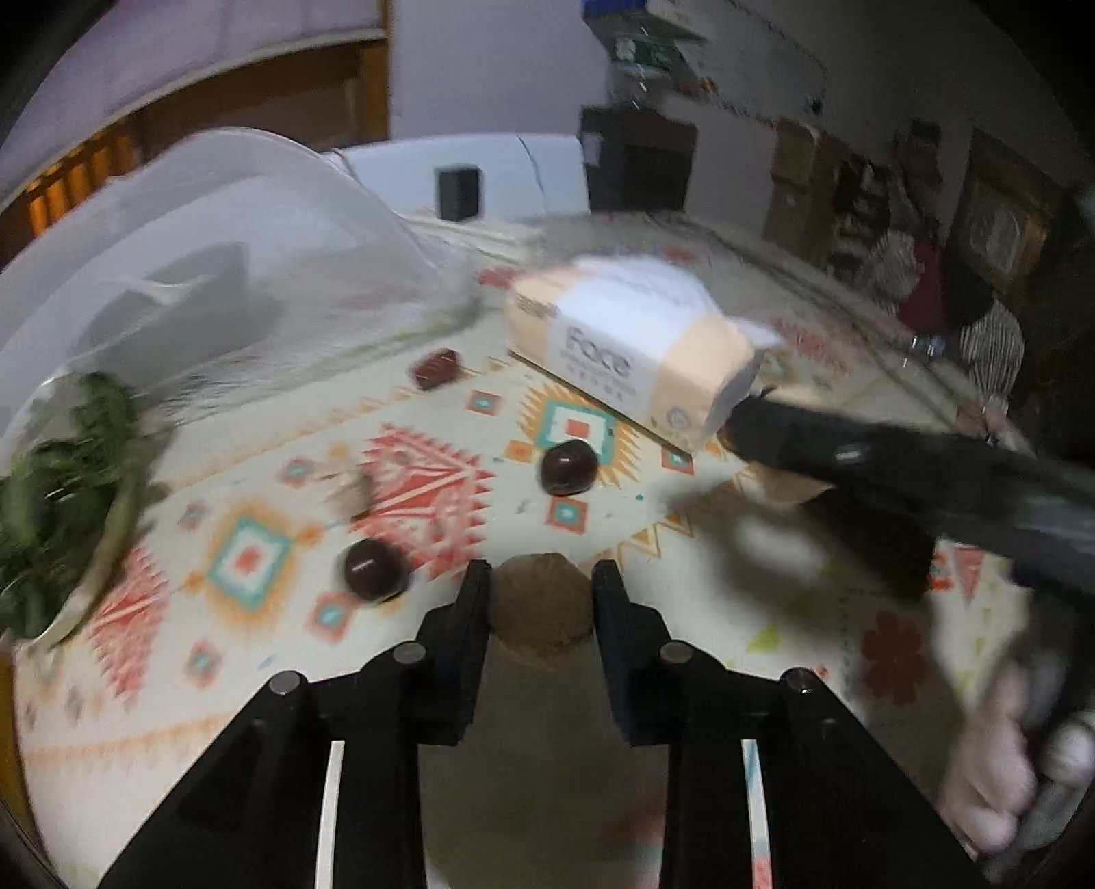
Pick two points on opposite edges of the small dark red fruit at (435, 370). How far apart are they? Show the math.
Actual size ≈ 3.1 cm
Edge pixels: (413, 380), (460, 359)
Size in the image = √((460 − 413)² + (380 − 359)²) = 51 px
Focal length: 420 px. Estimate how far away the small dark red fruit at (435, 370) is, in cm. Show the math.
Distance from the camera = focal length × actual size / size in the image = 420 × 3.1 / 51 = 25.5 cm
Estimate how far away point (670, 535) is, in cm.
18.6
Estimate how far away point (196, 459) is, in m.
0.199
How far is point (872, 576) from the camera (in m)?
0.168
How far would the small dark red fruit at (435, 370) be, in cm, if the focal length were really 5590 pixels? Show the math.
Distance from the camera = focal length × actual size / size in the image = 5590 × 3.1 / 51 = 339.8 cm
